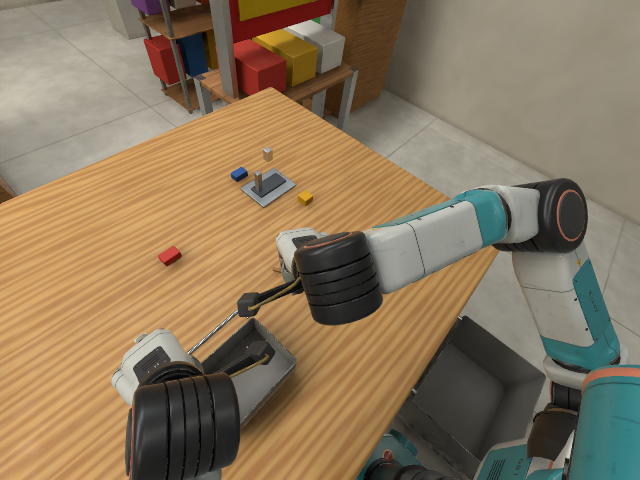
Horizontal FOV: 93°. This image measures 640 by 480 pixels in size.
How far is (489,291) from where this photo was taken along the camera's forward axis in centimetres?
196.3

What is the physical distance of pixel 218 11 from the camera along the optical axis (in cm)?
145.0

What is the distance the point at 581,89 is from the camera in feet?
7.371

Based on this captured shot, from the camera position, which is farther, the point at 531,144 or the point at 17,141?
the point at 531,144

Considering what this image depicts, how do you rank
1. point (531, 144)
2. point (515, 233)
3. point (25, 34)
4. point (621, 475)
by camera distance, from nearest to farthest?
point (621, 475) < point (515, 233) < point (531, 144) < point (25, 34)

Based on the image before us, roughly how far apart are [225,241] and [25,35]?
13.226 feet

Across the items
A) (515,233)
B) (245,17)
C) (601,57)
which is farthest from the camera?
(601,57)

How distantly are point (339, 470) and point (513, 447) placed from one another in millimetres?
340

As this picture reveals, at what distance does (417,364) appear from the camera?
791 mm

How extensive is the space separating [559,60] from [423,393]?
2.520m

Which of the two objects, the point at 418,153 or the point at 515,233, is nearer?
the point at 515,233

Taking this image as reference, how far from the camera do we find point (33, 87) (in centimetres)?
263.3

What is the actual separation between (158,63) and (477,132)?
9.385 feet

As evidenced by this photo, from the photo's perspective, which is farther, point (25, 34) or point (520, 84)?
point (25, 34)

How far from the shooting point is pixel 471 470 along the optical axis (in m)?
1.256

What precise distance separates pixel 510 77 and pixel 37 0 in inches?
200.29

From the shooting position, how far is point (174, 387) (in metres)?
0.231

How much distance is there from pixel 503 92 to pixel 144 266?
2.981 meters

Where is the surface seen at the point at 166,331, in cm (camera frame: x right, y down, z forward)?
(-19.1, 11.4, 38.1)

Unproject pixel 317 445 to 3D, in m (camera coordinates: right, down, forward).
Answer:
(-0.005, 0.448, 0.666)

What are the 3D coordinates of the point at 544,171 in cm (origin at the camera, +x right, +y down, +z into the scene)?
(199.6, -60.9, 271.8)

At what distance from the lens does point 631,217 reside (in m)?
2.488

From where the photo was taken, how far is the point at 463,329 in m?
1.583
